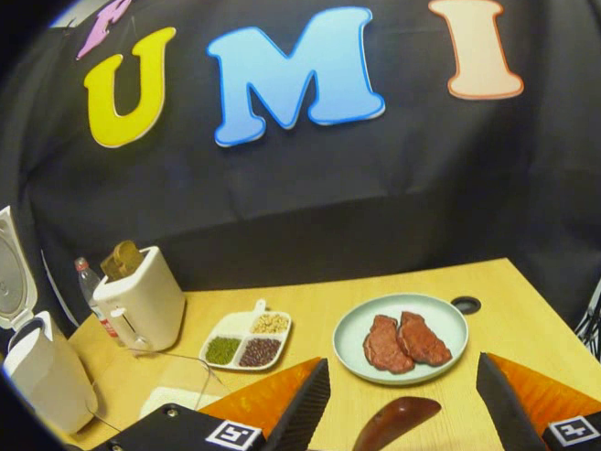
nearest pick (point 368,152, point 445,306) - Point 445,306
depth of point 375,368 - 34 cm
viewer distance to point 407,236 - 54 cm
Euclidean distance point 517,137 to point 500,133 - 4 cm
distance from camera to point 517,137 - 44 cm
